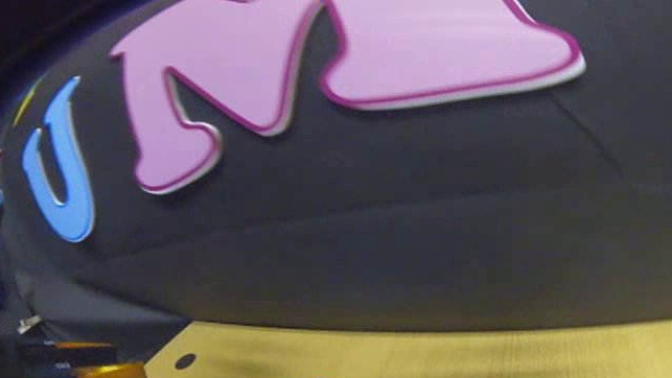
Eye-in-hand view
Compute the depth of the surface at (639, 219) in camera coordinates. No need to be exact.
Somewhere near 6 inches.
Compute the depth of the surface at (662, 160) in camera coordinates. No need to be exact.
Somewhere near 5 inches.
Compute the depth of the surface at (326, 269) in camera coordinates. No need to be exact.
Somewhere near 12 inches.
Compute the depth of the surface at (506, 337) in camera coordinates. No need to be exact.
Somewhere near 12 inches.
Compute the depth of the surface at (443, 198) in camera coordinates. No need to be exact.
Somewhere near 9 inches.
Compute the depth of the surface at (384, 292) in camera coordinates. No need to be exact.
Somewhere near 12 inches.
